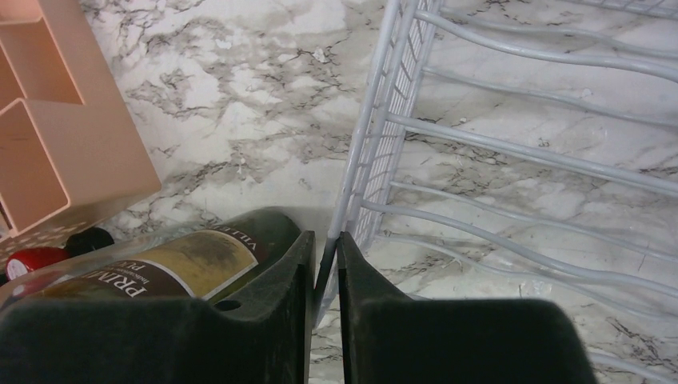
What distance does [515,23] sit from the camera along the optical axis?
235 mm

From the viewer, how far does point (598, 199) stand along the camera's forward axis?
0.237 metres

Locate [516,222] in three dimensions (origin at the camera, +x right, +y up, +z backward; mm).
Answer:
(129, -21, -254)

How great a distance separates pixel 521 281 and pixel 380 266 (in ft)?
0.349

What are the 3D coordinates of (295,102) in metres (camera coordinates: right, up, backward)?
(-0.037, 0.075, -0.283)

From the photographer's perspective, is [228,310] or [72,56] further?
[72,56]

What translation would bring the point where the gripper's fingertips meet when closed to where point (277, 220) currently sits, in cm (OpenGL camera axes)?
(-4.5, -0.2, -12.7)

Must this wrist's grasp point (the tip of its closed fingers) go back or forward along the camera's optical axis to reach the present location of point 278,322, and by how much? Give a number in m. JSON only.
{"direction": "back", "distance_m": 0.086}

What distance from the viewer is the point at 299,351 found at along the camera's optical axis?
91mm

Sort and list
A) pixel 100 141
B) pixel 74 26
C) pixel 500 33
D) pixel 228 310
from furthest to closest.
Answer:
pixel 74 26 → pixel 100 141 → pixel 500 33 → pixel 228 310

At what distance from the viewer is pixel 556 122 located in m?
0.237

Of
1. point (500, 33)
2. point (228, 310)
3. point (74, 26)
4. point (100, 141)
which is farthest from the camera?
point (74, 26)

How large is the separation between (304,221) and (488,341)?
26.9cm

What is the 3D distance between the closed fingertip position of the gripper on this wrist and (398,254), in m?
0.144

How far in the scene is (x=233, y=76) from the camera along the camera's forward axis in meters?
0.294

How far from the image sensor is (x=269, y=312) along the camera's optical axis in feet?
0.207

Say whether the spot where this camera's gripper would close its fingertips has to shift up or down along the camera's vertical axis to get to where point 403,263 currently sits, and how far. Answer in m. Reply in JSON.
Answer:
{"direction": "down", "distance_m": 0.037}

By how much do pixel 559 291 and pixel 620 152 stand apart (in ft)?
0.348

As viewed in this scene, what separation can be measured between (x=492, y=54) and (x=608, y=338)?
0.726 feet

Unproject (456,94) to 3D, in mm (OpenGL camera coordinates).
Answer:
(84, 73, -251)

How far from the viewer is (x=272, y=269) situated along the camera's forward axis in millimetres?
101

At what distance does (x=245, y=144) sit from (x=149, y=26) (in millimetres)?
139

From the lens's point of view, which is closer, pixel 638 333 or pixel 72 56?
pixel 638 333

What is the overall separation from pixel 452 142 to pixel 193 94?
0.739ft

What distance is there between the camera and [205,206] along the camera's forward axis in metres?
0.319

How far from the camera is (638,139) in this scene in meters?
0.226

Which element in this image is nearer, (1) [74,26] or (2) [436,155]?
(2) [436,155]
